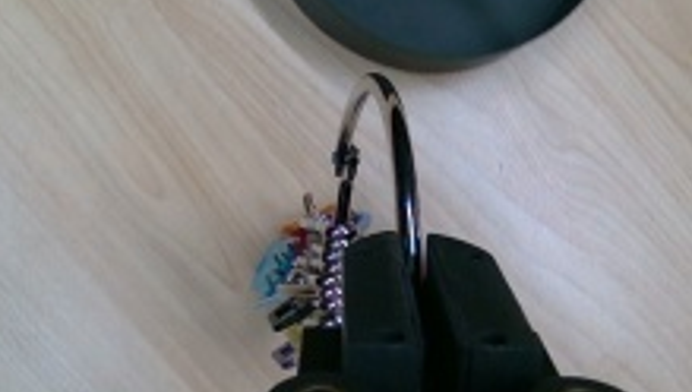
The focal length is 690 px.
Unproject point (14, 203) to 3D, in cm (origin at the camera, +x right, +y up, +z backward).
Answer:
(-13.2, -0.3, -27.6)

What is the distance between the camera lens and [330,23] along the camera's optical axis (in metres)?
0.288

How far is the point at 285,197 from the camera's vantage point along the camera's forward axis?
0.970 feet

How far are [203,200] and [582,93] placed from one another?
0.179 meters

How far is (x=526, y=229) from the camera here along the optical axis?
0.315 m

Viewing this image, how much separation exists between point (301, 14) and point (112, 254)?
12.8 centimetres

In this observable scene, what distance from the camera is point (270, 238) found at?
0.964 ft

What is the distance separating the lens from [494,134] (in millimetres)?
314

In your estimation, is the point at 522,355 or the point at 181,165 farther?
the point at 181,165

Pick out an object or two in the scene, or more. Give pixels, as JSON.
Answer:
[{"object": "tags", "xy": [304, 276]}, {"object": "ring", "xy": [383, 153]}]

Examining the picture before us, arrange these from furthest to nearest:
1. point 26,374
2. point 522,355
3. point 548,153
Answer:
point 548,153
point 26,374
point 522,355

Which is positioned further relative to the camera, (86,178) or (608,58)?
(608,58)

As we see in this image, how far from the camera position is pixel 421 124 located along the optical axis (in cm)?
30.8

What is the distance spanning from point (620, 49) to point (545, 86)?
0.140 feet

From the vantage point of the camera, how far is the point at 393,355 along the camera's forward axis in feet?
0.255

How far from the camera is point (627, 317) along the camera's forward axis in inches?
12.71

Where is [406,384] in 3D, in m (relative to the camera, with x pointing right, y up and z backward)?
(0.007, -0.022, -0.077)

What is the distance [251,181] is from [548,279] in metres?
0.143
